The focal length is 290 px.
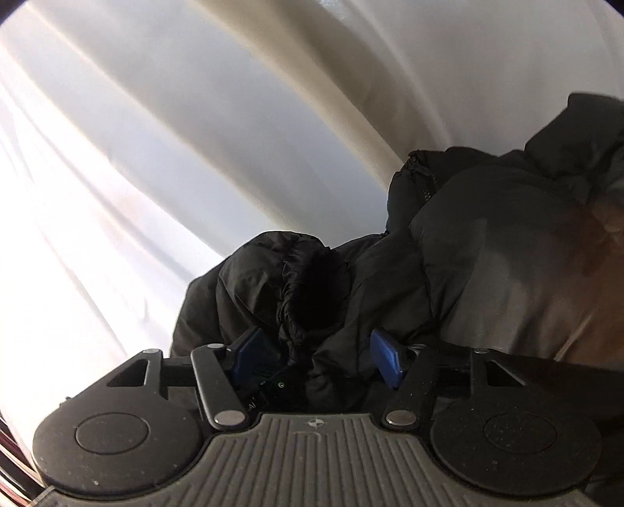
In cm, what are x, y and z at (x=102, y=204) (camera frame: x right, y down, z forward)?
(-58.4, -17.8, 67.3)

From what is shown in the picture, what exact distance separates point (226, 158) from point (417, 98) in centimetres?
33.6

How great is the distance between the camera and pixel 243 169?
49.5cm

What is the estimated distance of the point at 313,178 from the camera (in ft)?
1.561

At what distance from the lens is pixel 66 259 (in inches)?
28.98

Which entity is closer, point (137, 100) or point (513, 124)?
point (513, 124)

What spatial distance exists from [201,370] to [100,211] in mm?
860

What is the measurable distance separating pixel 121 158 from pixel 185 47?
0.323 m

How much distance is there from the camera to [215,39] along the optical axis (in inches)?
12.73

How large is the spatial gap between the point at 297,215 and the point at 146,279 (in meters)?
0.563

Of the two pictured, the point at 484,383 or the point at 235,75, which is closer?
the point at 484,383

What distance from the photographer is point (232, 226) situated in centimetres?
61.1

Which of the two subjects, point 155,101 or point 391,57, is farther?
point 155,101

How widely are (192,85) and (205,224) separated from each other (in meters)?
0.317

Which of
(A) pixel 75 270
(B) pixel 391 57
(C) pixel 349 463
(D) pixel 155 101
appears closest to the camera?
(C) pixel 349 463

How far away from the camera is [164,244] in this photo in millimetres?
724

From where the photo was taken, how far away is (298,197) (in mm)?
514

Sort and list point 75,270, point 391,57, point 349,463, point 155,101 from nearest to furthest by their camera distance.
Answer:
point 349,463 < point 391,57 < point 155,101 < point 75,270

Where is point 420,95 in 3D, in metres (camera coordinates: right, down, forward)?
(0.155, -0.235, 0.332)

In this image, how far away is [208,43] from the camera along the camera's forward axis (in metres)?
0.328

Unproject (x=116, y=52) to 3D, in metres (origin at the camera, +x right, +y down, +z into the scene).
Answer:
(-0.356, -0.399, 0.344)

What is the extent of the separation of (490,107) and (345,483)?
1.466 ft

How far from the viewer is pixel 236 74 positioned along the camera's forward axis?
0.364m
